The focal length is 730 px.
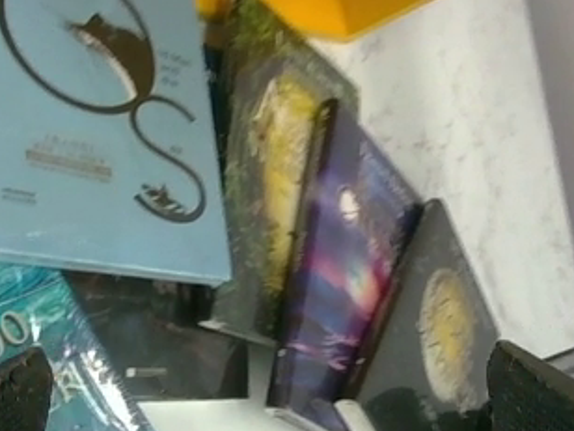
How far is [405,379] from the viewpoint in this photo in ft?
1.595

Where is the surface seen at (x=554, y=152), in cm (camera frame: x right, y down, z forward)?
(30.8, -7.2, 85.4)

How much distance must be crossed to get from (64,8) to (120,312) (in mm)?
157

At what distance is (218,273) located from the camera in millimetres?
381

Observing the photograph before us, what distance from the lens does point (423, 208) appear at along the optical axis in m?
0.594

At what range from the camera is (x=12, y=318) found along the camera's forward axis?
0.314m

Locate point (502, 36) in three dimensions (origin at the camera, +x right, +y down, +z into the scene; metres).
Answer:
(0.232, -0.192, 0.806)

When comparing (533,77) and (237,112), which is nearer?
(237,112)

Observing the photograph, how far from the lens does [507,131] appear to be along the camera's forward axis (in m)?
0.770

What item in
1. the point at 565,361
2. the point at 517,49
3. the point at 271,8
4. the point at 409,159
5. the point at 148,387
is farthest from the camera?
the point at 517,49

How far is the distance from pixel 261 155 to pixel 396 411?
0.186 m

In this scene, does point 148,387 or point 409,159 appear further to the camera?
point 409,159

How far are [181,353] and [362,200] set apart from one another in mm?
177

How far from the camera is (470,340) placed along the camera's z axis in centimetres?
58.5

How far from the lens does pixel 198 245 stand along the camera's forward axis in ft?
1.239

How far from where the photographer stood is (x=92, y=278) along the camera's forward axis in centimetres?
37.2

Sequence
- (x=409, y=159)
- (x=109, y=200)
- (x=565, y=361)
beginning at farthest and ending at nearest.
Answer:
1. (x=565, y=361)
2. (x=409, y=159)
3. (x=109, y=200)

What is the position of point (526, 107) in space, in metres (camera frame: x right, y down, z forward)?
(0.262, -0.117, 0.814)

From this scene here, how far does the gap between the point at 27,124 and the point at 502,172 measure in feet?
1.741

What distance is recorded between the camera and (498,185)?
0.735 meters

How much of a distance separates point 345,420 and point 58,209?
22.5 cm

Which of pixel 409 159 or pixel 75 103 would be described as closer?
pixel 75 103

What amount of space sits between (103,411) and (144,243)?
8.2 centimetres
